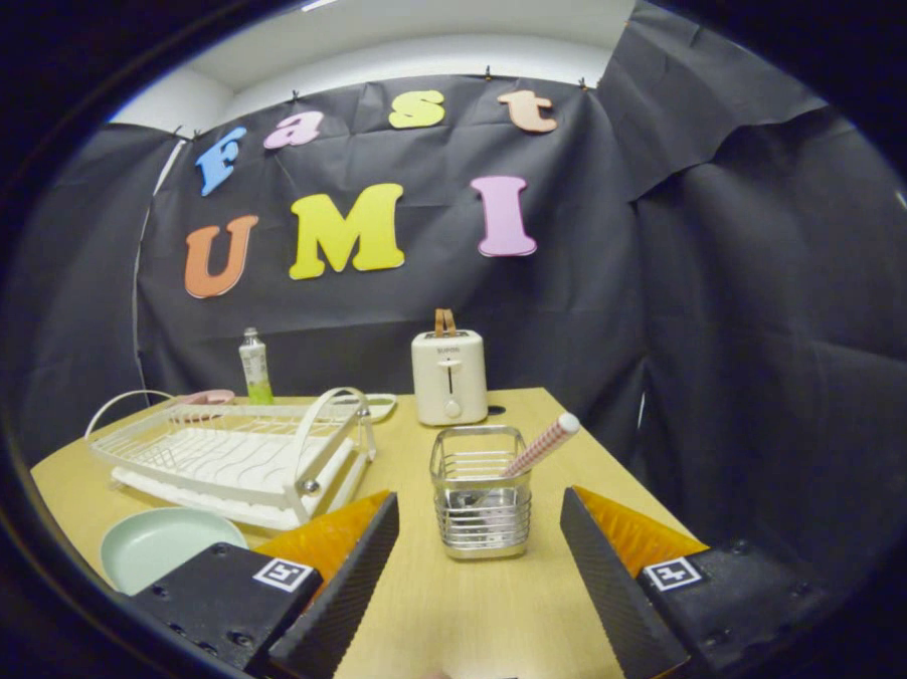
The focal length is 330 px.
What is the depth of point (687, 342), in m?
0.688
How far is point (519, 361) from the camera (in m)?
0.899
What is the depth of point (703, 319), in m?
0.617
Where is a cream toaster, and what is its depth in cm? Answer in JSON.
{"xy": [449, 383], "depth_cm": 52.7}
